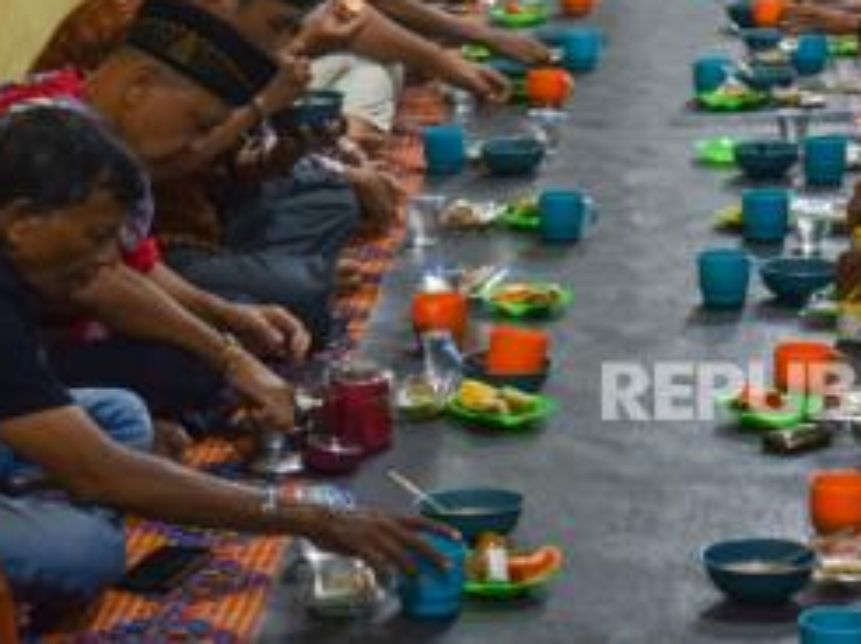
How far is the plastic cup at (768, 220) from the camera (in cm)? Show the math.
Endpoints: (765, 187), (765, 246)
Real span ≈ 12.7 cm
Span in pixels = 246 - 187 = 59 px
Focal length ≈ 2930 px
Distance from the camera = focal length * real span / span in pixels = 2930 * 12.7 / 59 = 630.7 cm
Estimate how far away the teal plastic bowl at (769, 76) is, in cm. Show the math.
Endpoints: (742, 74), (796, 76)
Real span ≈ 14.7 cm
Span in pixels = sqrt((796 - 742)^2 + (76 - 74)^2) = 54 px
Distance from the camera = focal length * real span / span in pixels = 2930 * 14.7 / 54 = 797.6 cm
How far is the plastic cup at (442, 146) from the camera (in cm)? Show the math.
Endpoints: (444, 123), (444, 176)
Real span ≈ 12.9 cm
Span in pixels = 176 - 123 = 53 px
Distance from the camera = focal length * real span / span in pixels = 2930 * 12.9 / 53 = 713.2 cm
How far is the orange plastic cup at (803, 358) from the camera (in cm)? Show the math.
Endpoints: (772, 358), (838, 358)
Real span ≈ 11.7 cm
Span in pixels = 838 - 772 = 66 px
Distance from the camera = focal length * real span / span in pixels = 2930 * 11.7 / 66 = 519.4 cm
